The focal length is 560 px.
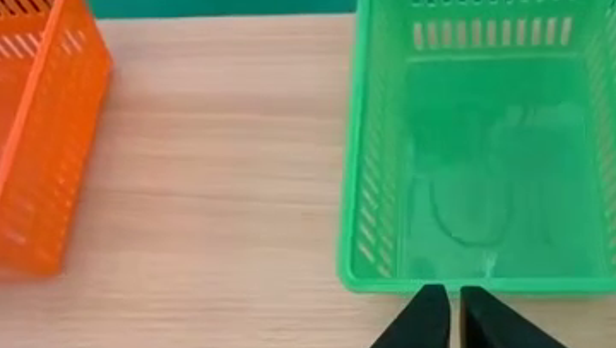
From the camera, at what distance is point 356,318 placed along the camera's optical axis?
0.228 meters

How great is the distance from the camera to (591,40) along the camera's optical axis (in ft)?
0.819

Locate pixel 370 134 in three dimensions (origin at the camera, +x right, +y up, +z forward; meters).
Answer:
(0.025, 0.015, 0.214)

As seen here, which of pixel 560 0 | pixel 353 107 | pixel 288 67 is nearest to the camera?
pixel 353 107

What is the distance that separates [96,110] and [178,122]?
1.72 inches

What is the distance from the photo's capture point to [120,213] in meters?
0.283

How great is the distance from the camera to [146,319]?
0.822 feet

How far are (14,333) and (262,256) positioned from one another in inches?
4.51

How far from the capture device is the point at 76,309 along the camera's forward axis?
26.2 cm

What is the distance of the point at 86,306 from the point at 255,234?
81 millimetres

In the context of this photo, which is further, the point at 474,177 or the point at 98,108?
the point at 98,108

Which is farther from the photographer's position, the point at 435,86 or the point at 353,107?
the point at 435,86

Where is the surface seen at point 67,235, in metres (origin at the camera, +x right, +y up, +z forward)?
(-0.111, -0.030, 0.280)

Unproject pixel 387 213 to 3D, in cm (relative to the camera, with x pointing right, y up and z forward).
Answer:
(3.3, -1.6, 22.8)

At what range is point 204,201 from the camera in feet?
0.901

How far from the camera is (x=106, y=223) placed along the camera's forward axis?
0.281m

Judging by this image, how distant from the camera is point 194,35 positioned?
332mm

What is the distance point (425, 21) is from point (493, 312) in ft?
0.674

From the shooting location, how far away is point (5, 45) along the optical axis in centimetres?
33.1

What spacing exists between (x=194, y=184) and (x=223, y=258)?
4.4cm

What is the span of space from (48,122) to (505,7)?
0.212 metres

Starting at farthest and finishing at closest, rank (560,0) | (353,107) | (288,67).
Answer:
1. (288,67)
2. (560,0)
3. (353,107)

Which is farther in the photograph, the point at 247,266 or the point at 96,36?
the point at 96,36
